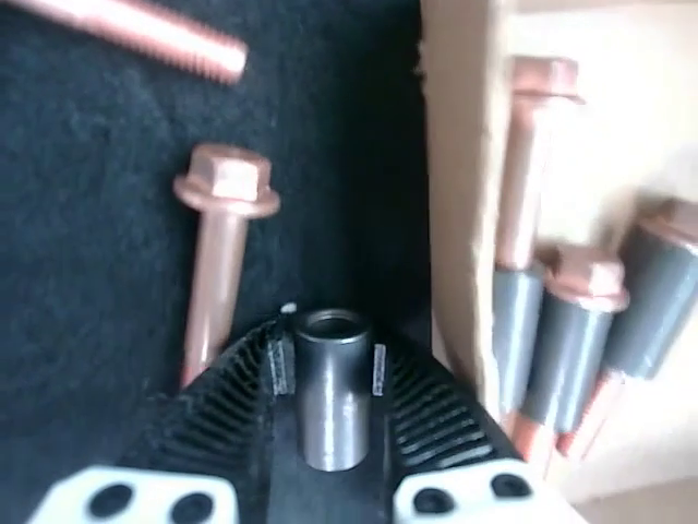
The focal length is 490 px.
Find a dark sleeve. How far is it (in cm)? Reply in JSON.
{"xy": [329, 399], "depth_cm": 12.0}
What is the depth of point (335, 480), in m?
0.158
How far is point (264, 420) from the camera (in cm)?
9.5
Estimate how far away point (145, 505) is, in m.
0.072
